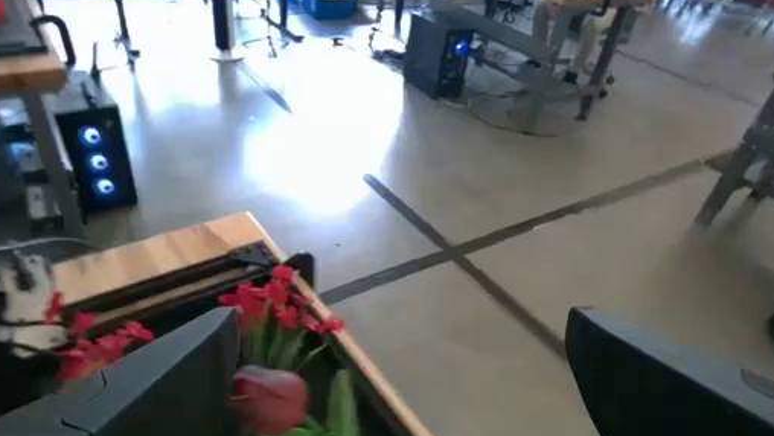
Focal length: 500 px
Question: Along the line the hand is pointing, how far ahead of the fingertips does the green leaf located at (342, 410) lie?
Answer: Along the gripper's pointing direction, the green leaf located at (342, 410) lies ahead of the fingertips by 14.5 cm.

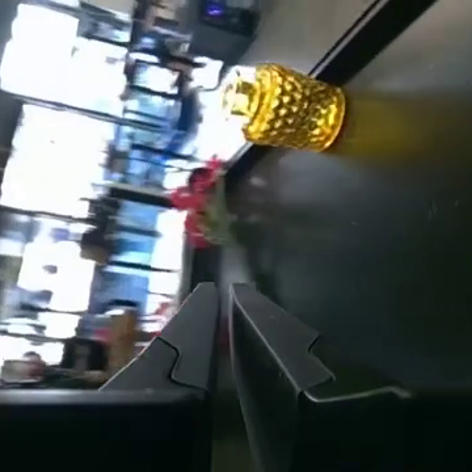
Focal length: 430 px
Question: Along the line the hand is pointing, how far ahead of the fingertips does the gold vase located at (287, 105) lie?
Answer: Along the gripper's pointing direction, the gold vase located at (287, 105) lies ahead of the fingertips by 27.7 cm.

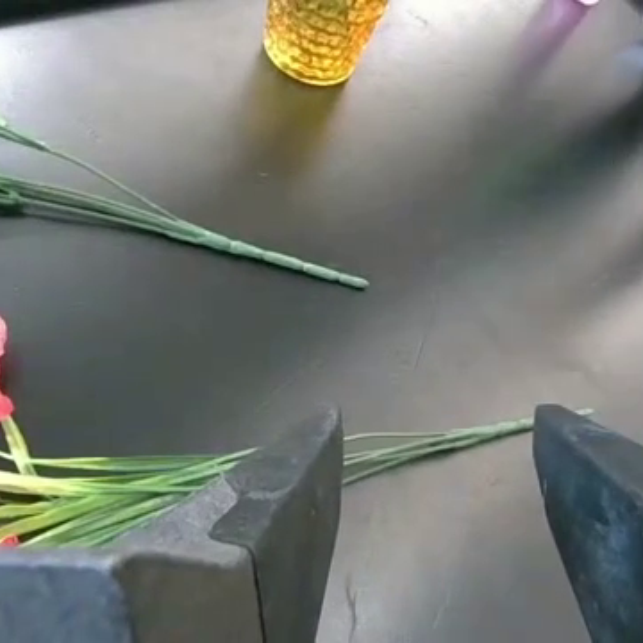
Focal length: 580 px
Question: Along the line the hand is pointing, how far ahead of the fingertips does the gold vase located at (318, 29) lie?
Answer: Along the gripper's pointing direction, the gold vase located at (318, 29) lies ahead of the fingertips by 28.4 cm.

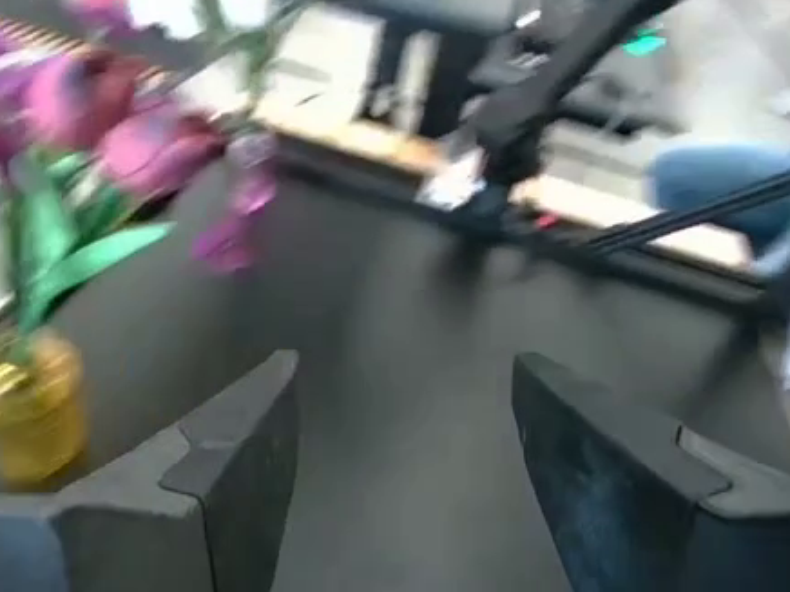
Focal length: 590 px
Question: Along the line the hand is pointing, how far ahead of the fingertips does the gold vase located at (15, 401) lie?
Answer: Along the gripper's pointing direction, the gold vase located at (15, 401) lies ahead of the fingertips by 22.3 cm.

